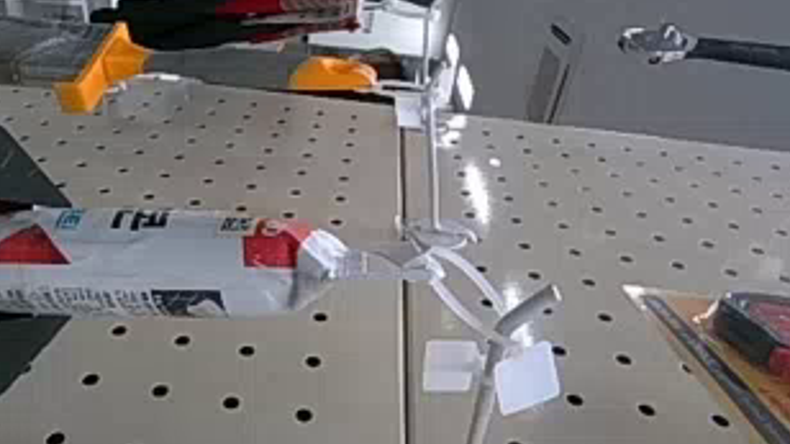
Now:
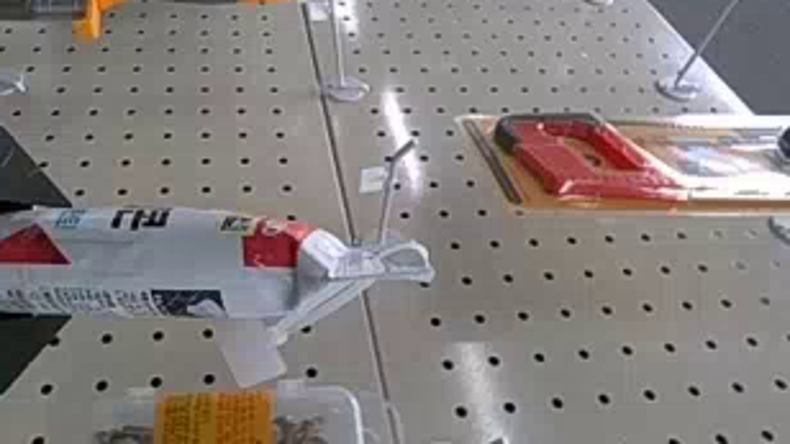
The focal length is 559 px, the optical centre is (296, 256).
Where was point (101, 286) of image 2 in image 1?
moved
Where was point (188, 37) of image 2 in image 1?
[246, 154]
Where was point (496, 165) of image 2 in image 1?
[731, 382]
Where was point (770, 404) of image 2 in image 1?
out of view
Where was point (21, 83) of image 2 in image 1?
hidden
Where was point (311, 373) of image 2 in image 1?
out of view
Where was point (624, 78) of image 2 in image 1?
out of view
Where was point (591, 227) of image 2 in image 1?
out of view
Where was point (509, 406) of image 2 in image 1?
out of view
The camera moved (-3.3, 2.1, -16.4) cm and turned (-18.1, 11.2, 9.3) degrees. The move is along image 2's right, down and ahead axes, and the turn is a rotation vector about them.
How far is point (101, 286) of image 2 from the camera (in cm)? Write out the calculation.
Same point in image 1: it moved, so can't triangulate
Depth by eye ≈ 11.3 cm
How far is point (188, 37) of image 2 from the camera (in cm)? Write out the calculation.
Same point in image 1: (246, 154)
Lens distortion: small
Without the rotation = (246, 154) rotated by (18.1, -11.2, -9.3) degrees = (84, -34)
Disparity in x = 84 - 188 = -104 px
Pixels from centre = 84 - 296 = -212 px
Depth = (focal length · move right - pixels from centre · move ahead) / disparity = (559 · (-3.3) - (-212) · (-16.4)) / (-104) = (-1844.7 - 3476.8) / (-104) = -5321.5 / (-104) = 51.2 cm
